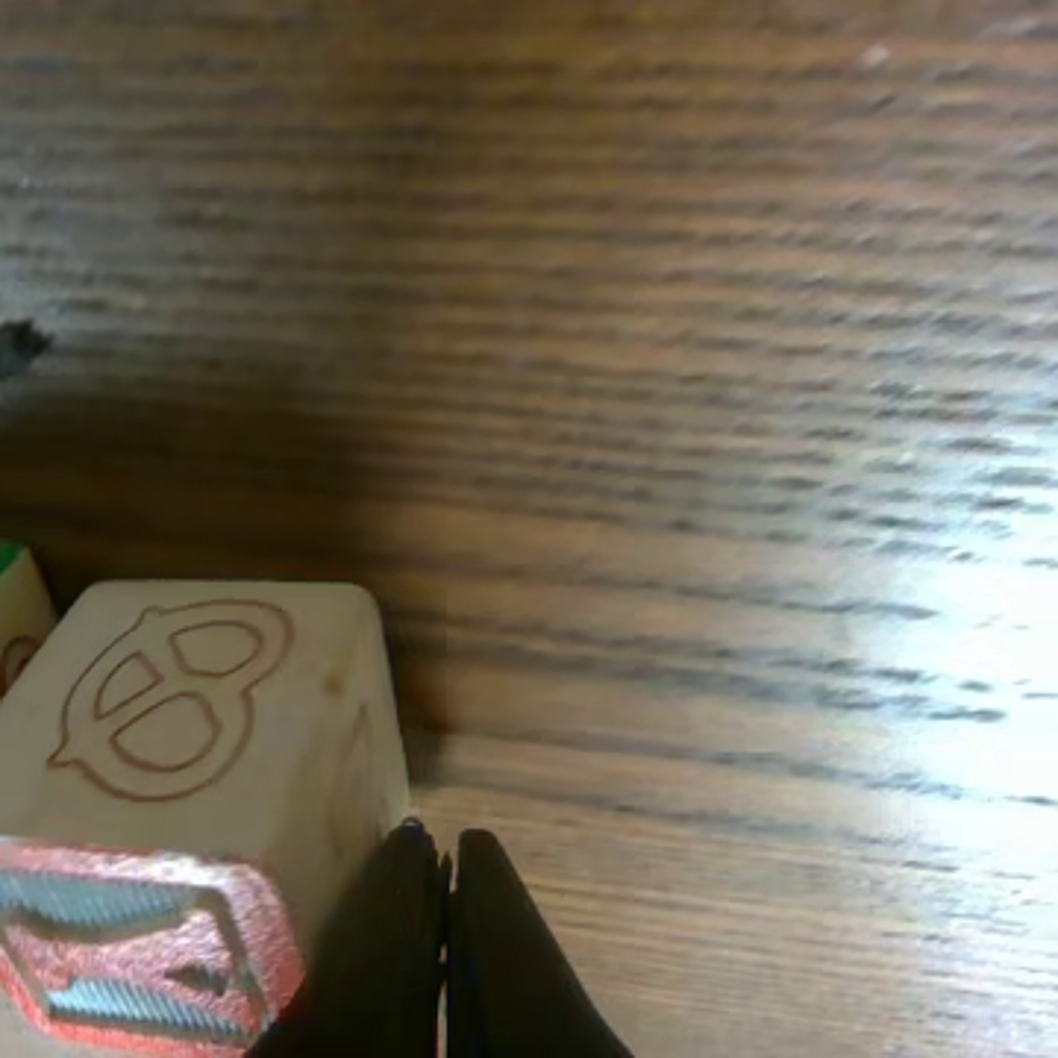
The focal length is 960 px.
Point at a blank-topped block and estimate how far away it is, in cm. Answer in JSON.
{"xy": [163, 809], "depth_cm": 6.9}
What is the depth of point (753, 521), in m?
0.077
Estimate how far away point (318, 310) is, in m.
0.073
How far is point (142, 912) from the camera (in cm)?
7.1
